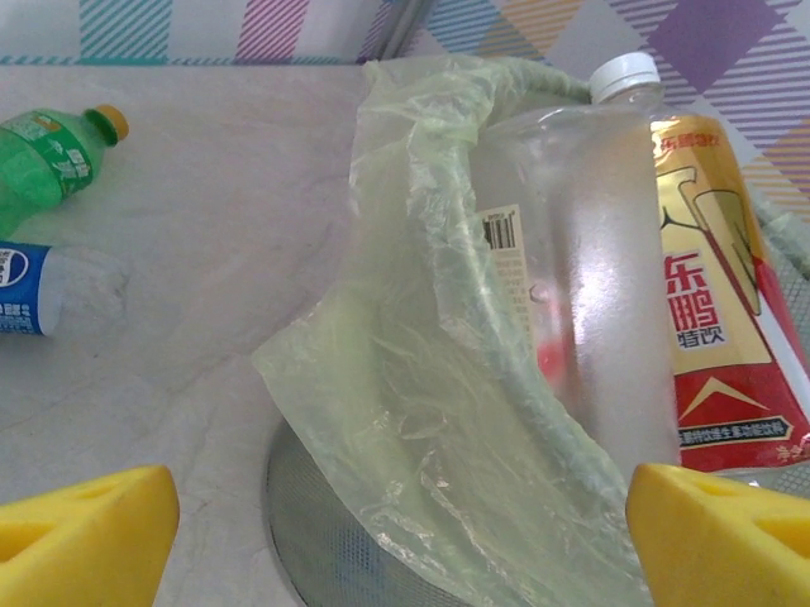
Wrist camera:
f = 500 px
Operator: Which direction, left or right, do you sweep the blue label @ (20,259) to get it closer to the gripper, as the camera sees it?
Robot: Right
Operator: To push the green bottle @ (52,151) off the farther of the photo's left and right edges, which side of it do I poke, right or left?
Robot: Left
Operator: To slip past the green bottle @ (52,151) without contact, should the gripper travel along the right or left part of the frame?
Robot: Right
